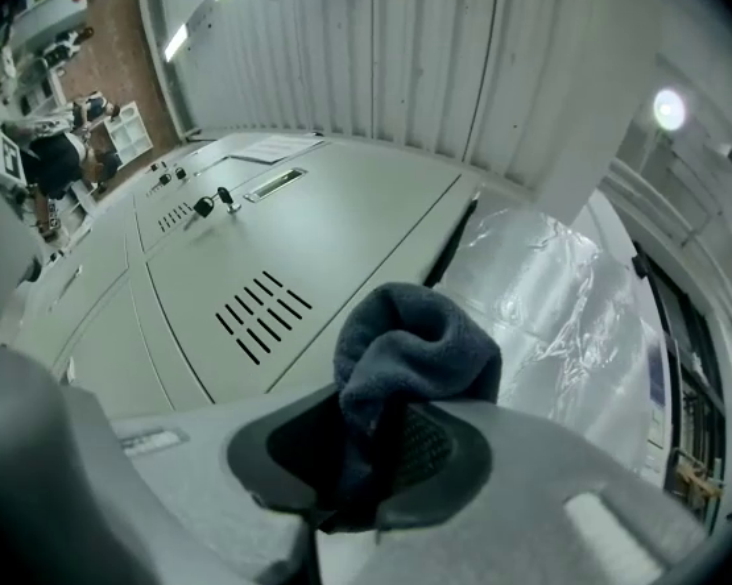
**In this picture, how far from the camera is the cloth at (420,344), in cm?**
8.3

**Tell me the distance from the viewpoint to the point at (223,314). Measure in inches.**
5.9

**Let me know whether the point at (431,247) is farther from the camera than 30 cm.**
No

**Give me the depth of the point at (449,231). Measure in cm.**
20.6

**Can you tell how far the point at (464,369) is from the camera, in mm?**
75

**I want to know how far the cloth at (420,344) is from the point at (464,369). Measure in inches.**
0.8

